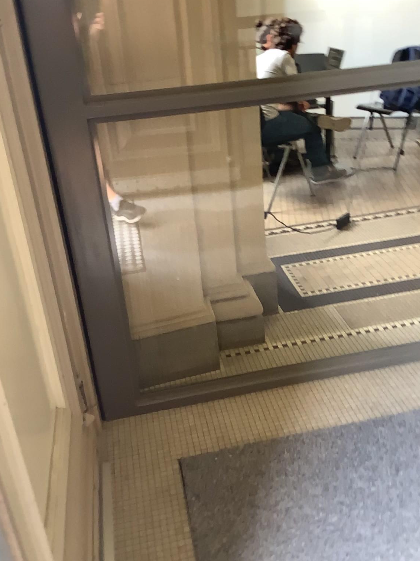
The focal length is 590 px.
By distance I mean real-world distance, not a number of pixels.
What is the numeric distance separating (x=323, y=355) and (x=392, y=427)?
46 cm

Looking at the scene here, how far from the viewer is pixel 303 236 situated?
3.63 m

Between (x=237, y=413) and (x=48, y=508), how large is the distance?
1106 millimetres

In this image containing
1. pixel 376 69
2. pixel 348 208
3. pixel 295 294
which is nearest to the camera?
pixel 376 69

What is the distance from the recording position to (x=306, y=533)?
5.67 ft

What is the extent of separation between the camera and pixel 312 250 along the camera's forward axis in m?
3.45

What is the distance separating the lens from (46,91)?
1.70m

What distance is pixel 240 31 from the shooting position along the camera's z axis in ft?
7.60

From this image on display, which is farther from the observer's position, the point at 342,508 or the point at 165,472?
the point at 165,472

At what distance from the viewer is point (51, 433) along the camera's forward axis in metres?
1.37

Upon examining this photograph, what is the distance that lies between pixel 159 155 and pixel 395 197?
250 centimetres

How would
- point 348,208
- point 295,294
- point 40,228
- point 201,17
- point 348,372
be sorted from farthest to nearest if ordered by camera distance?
point 348,208
point 295,294
point 348,372
point 201,17
point 40,228

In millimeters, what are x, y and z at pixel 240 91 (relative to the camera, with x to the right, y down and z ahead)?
(97, -600, 1853)

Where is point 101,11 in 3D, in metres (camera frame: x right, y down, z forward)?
(-0.34, -0.85, 1.84)

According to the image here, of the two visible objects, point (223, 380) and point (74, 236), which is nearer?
point (74, 236)

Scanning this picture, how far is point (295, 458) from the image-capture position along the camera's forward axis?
200 cm

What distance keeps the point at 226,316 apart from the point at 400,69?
1.20 m

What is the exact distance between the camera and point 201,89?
185cm

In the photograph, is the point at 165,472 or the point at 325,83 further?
the point at 165,472

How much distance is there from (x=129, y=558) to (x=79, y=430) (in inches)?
15.2

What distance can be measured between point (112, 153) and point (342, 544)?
1422 millimetres

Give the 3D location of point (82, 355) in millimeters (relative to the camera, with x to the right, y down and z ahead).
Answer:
(-435, 256, 2031)

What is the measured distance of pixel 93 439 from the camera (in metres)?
2.03
